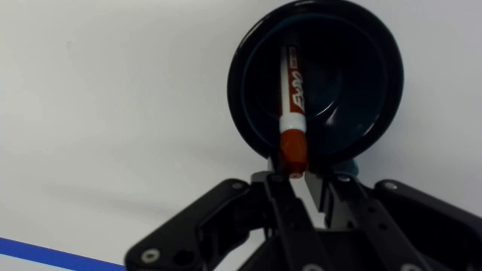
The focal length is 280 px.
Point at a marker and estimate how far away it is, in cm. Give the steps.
Pixel: (293, 147)
Edges: (280, 107), (304, 106)
Apparent span = √((304 - 280)² + (107 - 106)²) = 24 px
True span ≈ 1.5 cm
Depth = focal length · true span / apparent span = 280 · 1.5 / 24 = 17.5 cm
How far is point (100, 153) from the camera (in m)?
0.279
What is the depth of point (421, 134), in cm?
26.0
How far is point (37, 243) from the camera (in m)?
0.316
